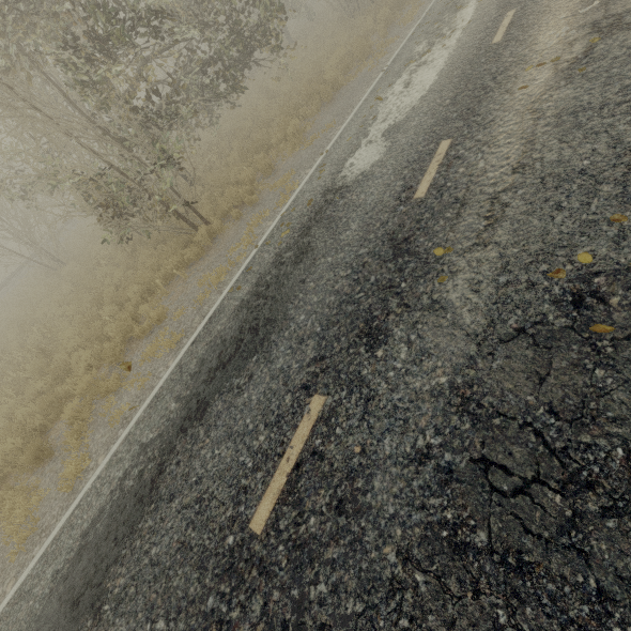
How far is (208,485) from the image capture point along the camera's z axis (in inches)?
159

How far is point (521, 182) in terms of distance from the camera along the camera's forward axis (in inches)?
176

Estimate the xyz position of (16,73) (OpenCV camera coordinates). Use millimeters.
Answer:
(-6558, -5313, 7459)

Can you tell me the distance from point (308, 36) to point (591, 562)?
29323 mm

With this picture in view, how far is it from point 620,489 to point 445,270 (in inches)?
102

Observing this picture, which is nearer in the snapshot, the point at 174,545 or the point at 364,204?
the point at 174,545

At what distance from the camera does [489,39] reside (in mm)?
7685

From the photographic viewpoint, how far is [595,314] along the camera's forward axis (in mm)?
3042

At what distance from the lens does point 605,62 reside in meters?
5.12

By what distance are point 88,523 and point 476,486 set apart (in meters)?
5.24

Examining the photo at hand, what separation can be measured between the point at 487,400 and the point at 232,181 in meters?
11.2

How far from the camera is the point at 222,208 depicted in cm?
1039

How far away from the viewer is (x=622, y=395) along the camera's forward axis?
2.60 m

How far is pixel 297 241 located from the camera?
6.66 m

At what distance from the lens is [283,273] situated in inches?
243

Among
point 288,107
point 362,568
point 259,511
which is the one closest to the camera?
point 362,568

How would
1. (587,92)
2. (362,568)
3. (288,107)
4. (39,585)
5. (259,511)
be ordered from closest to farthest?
(362,568) < (259,511) < (39,585) < (587,92) < (288,107)

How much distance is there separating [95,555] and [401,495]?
4117 millimetres

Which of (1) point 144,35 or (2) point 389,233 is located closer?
(2) point 389,233

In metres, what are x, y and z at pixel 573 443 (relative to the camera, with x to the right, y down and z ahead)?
(1.92, 0.95, 2.56)

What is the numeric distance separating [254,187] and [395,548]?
33.5ft

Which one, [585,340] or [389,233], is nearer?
[585,340]

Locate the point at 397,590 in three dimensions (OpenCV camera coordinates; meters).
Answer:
(0.60, 2.03, 2.52)
